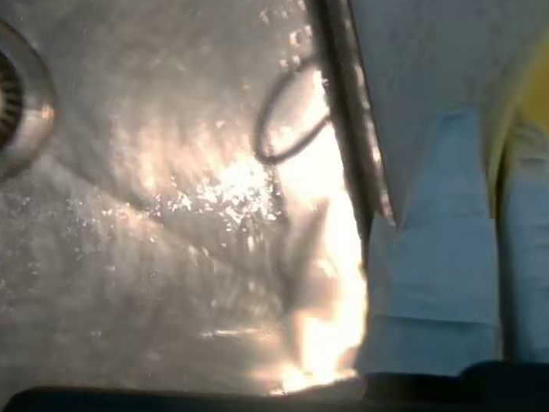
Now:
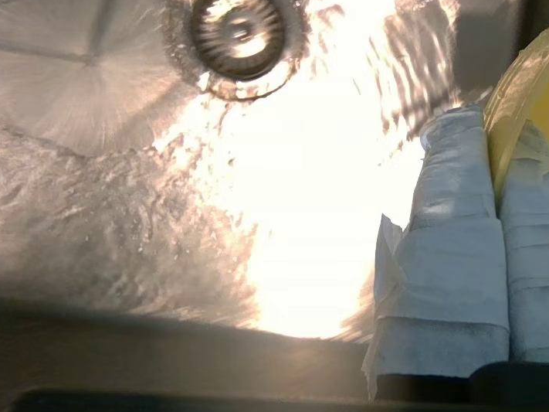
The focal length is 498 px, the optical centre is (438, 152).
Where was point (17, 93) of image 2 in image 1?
out of view
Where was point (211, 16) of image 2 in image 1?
out of view
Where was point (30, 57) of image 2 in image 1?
out of view
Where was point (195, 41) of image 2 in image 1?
out of view
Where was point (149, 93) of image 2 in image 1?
out of view
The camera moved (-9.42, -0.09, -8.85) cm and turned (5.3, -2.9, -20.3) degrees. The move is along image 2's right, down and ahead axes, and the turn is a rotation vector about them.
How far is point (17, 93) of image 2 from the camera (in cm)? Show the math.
Same point in image 1: out of view, so can't triangulate
Depth by eye ~ 43.0 cm
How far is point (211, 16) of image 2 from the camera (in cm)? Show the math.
Same point in image 1: out of view, so can't triangulate
Depth by eye ~ 43.6 cm
